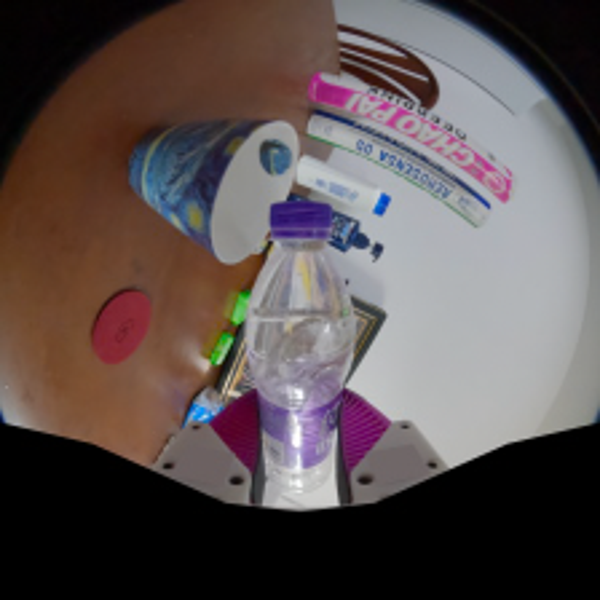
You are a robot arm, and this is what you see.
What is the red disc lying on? The brown surface
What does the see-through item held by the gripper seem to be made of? It seems to be made of clear plastic.
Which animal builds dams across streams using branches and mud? The beaver
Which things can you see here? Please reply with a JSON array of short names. ["clear bottle with purple cap", "blue patterned cup", "red disc", "pink and white package", "long white package with blue lettering", "white tube with blue cap", "dark blue item", "bright green items", "dark item with gold edging"]
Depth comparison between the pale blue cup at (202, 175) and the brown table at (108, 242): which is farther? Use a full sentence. Comparing the brown table at (108, 242) and the pale blue cup at (202, 175), the more distant object is the brown table.
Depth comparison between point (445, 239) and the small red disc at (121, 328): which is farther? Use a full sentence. Of point (445, 239) and the small red disc at (121, 328), the one with the larger depth is point (445, 239).
